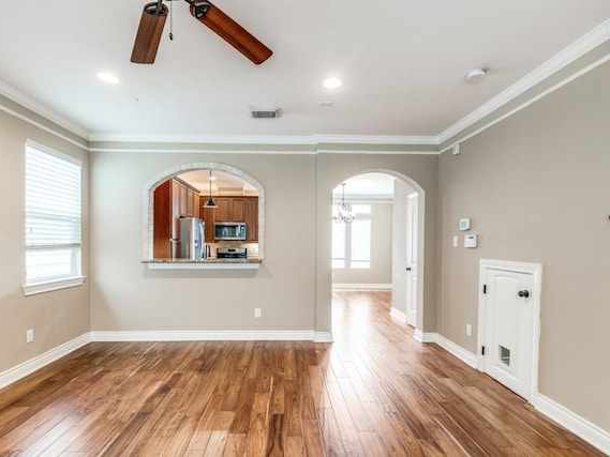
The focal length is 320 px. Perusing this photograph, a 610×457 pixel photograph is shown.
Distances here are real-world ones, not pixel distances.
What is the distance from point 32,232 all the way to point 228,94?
8.00 ft

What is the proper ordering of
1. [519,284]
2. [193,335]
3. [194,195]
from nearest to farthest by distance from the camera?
[519,284], [193,335], [194,195]

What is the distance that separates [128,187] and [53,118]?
107cm

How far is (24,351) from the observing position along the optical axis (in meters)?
3.01

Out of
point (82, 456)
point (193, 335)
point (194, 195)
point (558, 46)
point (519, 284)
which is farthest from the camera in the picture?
point (194, 195)

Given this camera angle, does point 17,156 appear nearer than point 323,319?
Yes

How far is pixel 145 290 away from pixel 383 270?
6.59 metres

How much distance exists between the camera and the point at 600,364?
7.06ft

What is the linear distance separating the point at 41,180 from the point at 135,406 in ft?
8.22

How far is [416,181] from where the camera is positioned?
14.2 ft

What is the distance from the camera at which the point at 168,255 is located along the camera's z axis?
4.93 m

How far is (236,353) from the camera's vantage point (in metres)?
3.72

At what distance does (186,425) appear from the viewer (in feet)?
7.47

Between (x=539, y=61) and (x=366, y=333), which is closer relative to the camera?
(x=539, y=61)

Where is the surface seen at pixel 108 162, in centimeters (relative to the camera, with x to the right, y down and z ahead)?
(-256, -86, 409)

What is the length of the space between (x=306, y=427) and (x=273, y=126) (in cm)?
307

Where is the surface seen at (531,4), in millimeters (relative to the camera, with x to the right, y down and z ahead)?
(1296, -1287, 1906)

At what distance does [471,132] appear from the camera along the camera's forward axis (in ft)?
11.8

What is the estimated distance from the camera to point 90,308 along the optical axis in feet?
13.3

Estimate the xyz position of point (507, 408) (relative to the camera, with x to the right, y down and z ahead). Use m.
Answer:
(1.61, 1.44, 2.64)

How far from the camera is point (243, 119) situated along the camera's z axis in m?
3.58

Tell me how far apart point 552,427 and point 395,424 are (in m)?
1.12

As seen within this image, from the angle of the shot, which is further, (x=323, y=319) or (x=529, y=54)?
(x=323, y=319)
